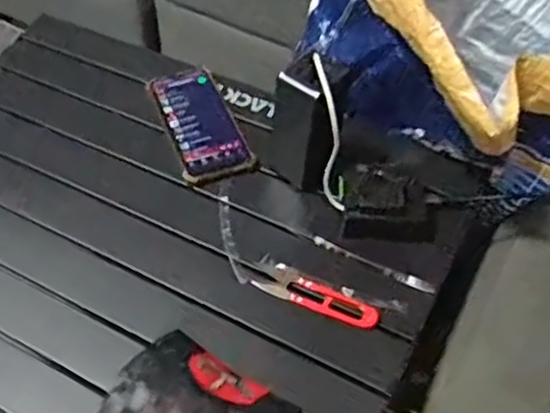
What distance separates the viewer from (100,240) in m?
0.63

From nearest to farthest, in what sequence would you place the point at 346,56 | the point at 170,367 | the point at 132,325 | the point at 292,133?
the point at 170,367 → the point at 132,325 → the point at 346,56 → the point at 292,133

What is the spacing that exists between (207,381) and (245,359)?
0.11m

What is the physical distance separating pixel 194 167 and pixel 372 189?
0.604 feet

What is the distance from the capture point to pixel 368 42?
27.97 inches

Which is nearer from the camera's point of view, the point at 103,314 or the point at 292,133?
the point at 103,314

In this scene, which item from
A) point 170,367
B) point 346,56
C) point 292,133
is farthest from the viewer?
point 292,133

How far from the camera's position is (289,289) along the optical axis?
23.96 inches

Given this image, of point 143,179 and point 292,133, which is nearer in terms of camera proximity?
point 143,179

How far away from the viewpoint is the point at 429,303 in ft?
2.02

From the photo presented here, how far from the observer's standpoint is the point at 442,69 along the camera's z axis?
603 mm

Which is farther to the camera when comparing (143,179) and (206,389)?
(143,179)

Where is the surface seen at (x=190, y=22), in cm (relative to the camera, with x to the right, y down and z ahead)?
(-16.2, -34.2, 122.2)

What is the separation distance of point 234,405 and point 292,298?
0.553ft

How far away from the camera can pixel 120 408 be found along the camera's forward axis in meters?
0.42

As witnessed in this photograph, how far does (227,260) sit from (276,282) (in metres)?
0.05

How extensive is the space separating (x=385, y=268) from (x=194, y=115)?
10.76 inches

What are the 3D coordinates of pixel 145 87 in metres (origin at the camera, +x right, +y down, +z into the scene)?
(-0.155, -0.142, 0.767)

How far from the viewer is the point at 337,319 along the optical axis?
595 millimetres

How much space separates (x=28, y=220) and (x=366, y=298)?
1.136ft

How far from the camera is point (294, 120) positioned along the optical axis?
0.83 m

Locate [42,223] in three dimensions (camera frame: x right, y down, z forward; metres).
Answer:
(-0.239, 0.017, 0.640)

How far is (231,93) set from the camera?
2.541ft
